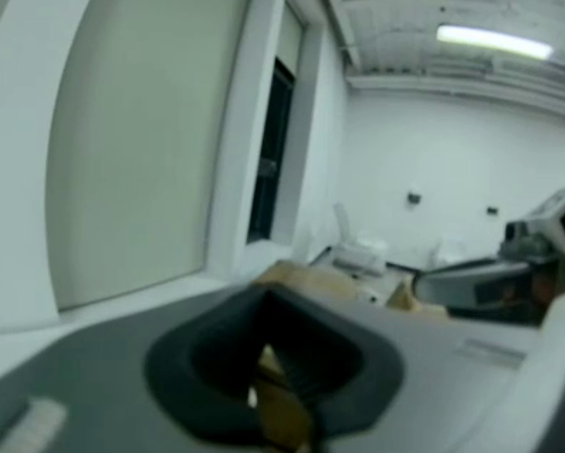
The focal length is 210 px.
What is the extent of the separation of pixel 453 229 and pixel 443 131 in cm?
136.2

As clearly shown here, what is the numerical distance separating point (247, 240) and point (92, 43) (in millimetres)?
1660

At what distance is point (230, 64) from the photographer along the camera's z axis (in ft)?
3.06

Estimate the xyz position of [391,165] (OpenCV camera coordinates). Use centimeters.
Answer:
(157.0, -81.6, 282.5)

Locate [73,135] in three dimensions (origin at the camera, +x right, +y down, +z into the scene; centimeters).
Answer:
(-67.8, -25.6, 46.6)

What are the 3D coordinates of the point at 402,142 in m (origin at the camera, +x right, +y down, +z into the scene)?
(1.736, -1.117, 2.696)

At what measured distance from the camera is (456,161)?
2439 millimetres

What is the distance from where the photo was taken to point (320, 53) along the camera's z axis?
5.039 ft

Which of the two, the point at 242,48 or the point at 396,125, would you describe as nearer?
the point at 242,48

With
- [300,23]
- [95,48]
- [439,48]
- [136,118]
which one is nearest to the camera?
[95,48]

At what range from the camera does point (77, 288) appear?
625 millimetres

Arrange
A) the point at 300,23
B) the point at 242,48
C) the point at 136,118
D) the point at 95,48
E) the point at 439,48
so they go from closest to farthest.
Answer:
the point at 95,48
the point at 136,118
the point at 242,48
the point at 300,23
the point at 439,48

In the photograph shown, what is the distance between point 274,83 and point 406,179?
2.30 metres

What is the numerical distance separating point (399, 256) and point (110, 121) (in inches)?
135.81

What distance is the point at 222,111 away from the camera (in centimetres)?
100.5

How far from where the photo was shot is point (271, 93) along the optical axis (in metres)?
1.49

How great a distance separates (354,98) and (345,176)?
1234mm

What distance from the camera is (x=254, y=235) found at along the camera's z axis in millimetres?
1963

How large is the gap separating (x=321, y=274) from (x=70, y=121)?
1366 mm

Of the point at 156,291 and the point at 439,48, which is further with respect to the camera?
the point at 439,48

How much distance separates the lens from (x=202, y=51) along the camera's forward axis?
0.76 meters

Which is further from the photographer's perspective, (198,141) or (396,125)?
(396,125)

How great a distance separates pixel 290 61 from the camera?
4.918ft
